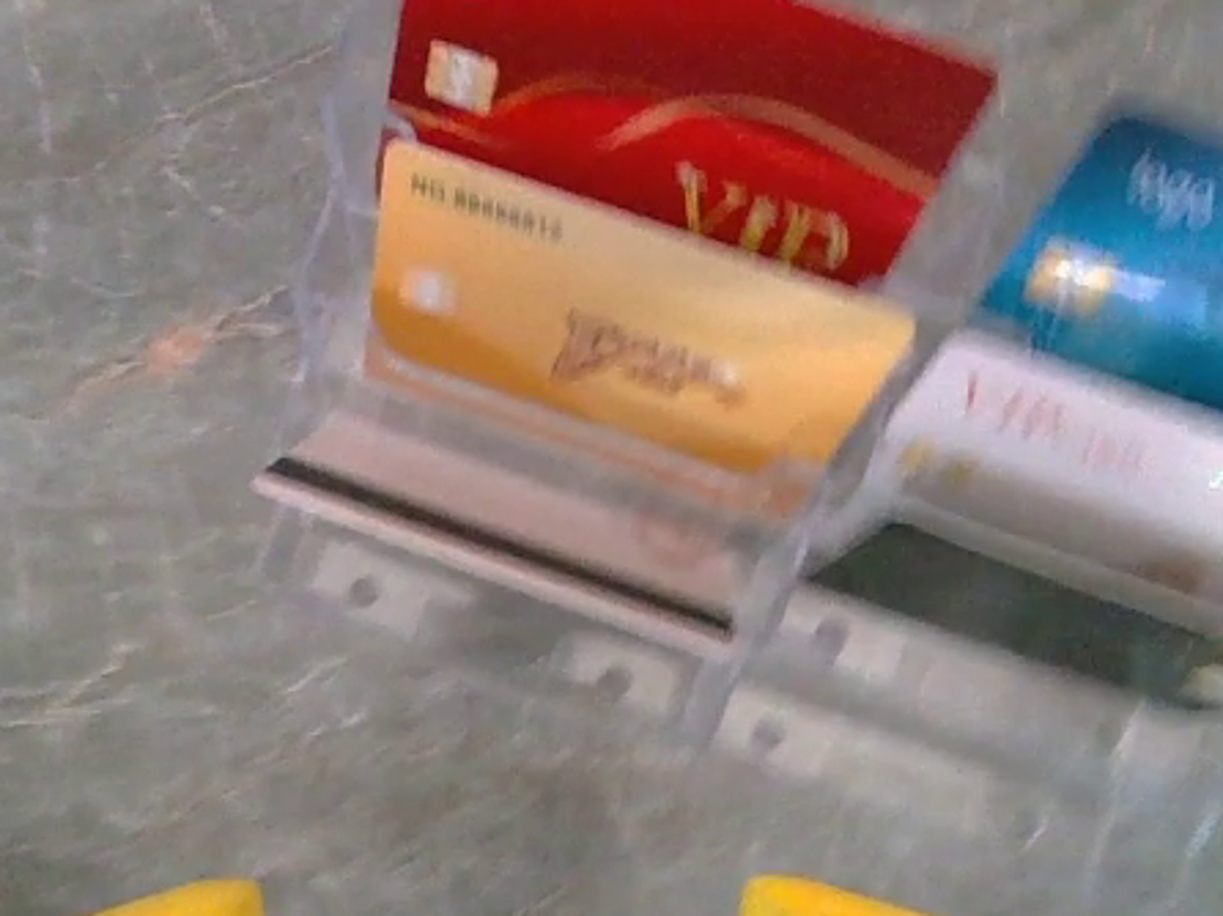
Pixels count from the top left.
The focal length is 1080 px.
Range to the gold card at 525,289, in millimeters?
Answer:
Roughly 176mm.
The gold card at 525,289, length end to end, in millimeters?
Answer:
84mm.
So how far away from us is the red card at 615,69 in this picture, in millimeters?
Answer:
About 157mm.
